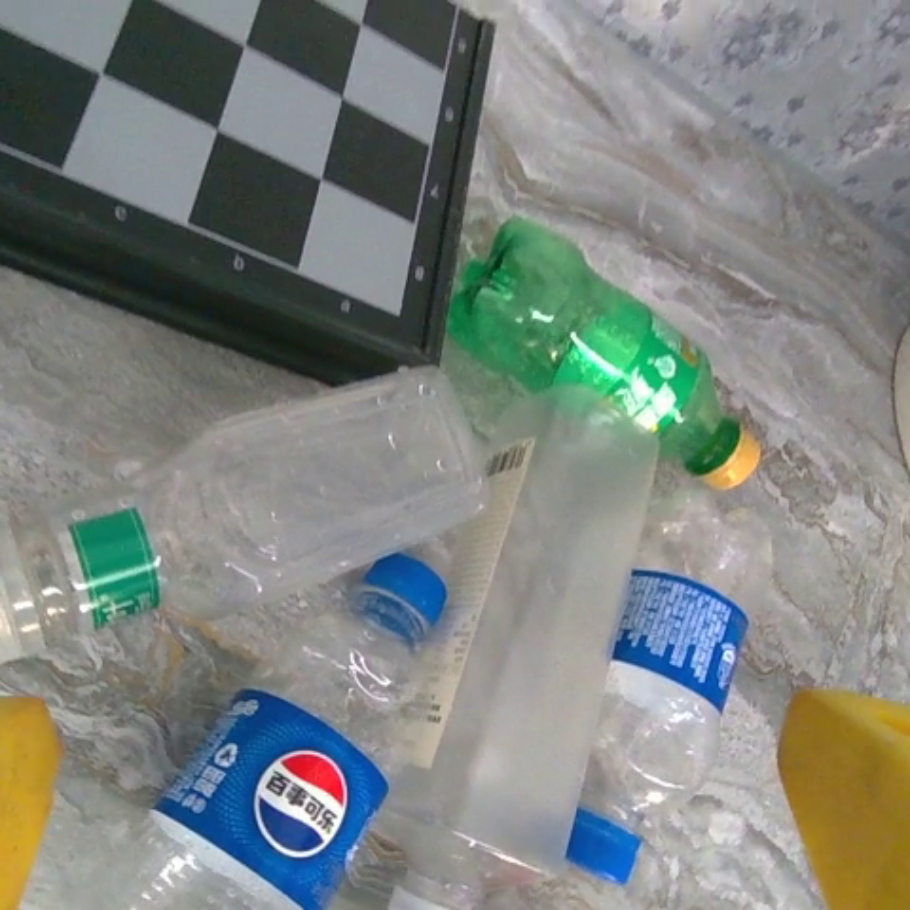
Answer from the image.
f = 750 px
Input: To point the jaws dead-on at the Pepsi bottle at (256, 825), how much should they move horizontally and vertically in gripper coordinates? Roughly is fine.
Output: It's 4cm left and 10cm down in the gripper's frame.
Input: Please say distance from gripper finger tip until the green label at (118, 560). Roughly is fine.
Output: I estimate 14cm.
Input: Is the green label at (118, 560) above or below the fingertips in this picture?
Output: In the picture, the green label at (118, 560) is above the fingertips.
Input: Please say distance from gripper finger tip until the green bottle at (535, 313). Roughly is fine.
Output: I estimate 23cm.
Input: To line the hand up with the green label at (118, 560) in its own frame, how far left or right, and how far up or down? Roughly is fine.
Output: In the tool frame, pointing the fingers straight at the green label at (118, 560) calls for a shift of 8cm left and 4cm down.
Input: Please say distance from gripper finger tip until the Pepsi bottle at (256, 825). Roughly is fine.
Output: I estimate 12cm.
